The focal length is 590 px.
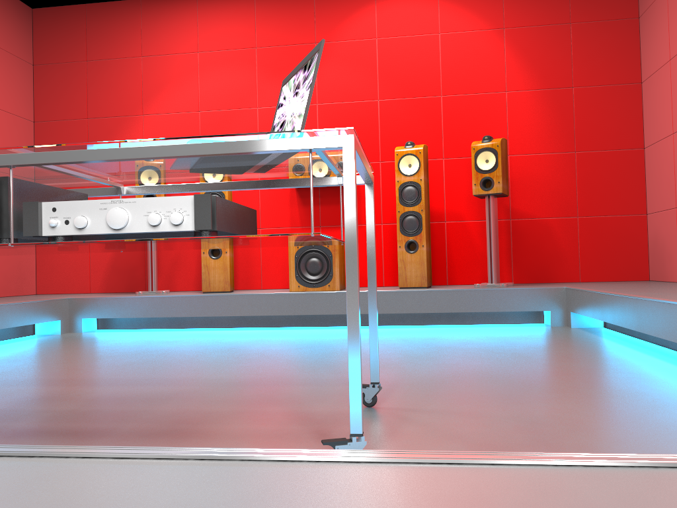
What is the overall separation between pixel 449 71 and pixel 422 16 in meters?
0.50

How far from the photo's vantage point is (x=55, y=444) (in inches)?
55.8

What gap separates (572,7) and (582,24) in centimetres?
15

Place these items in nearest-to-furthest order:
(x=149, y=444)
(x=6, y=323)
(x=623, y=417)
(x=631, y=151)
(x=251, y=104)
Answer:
(x=149, y=444) → (x=623, y=417) → (x=6, y=323) → (x=631, y=151) → (x=251, y=104)

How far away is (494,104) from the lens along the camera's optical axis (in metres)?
4.59

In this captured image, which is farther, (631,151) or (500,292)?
(631,151)

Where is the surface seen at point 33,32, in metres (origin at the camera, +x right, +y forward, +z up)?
(-2.67, 5.12, 1.93)

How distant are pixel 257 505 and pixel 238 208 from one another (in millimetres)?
1107

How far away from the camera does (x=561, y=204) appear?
4.51 m

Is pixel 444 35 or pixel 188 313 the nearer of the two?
pixel 188 313

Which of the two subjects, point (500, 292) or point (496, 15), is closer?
point (500, 292)

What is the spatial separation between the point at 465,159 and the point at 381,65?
101cm

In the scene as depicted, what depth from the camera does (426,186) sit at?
13.8ft

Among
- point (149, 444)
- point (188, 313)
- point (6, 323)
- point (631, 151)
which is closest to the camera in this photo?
point (149, 444)

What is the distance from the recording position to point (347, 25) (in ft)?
15.6

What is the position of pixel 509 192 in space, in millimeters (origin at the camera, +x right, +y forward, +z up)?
(1329, 4559, 476)

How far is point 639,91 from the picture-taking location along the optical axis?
4.45 metres

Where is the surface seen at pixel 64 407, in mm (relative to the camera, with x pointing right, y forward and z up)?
(-844, 1806, -473)

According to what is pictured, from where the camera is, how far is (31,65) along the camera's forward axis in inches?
201

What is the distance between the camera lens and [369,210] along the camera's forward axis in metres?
1.70

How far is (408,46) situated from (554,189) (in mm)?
1612

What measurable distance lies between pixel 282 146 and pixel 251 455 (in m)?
0.81

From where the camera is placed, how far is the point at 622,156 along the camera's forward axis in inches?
175
